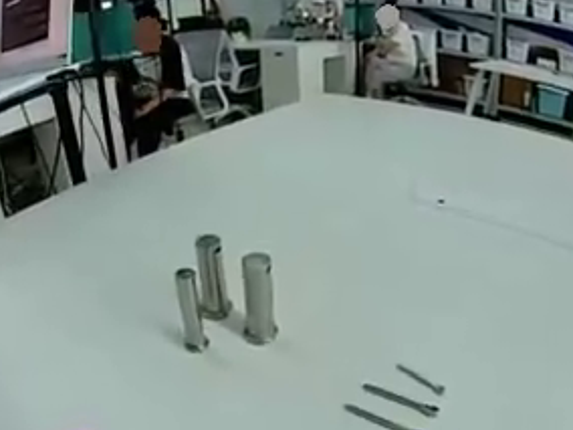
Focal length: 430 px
> Depth reading at the pins at column 212, row 277? Answer in a sentence.
The camera is separated from the pins at column 212, row 277 by 30.9 cm.
> Depth reading at point column 485, row 307? Answer in a sentence.
The camera is separated from point column 485, row 307 by 33.0 cm.
> Depth reading at point column 182, row 360? Answer in a sentence.
The camera is separated from point column 182, row 360 by 27.9 cm.
> Depth reading at point column 204, row 118? Answer in a sentence.
The camera is separated from point column 204, row 118 by 250.2 cm.
> Depth reading at point column 172, row 172? Answer in a sentence.
The camera is separated from point column 172, row 172 by 62.7 cm.
